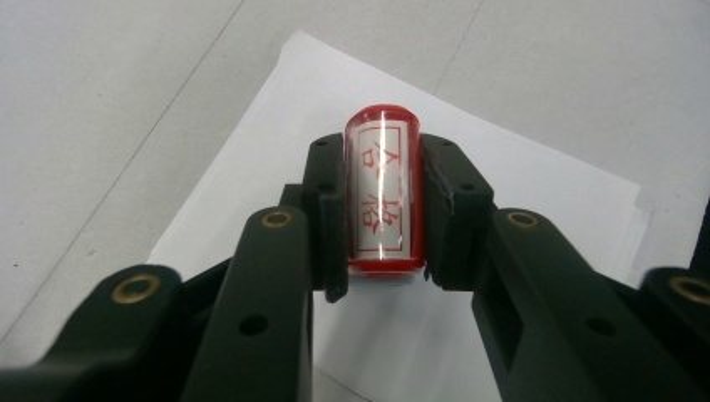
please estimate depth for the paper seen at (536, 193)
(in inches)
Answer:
I'd say 5.2 inches.
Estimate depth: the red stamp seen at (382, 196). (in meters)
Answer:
Somewhere near 0.102 meters.
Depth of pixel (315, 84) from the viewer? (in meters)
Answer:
The depth is 0.144 meters.
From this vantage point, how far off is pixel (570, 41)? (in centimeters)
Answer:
Pixel (570, 41) sits about 15.0 centimeters away.
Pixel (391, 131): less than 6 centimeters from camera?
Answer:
No
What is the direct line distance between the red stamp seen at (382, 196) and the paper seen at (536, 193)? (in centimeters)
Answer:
Straight line: 6.7 centimeters.
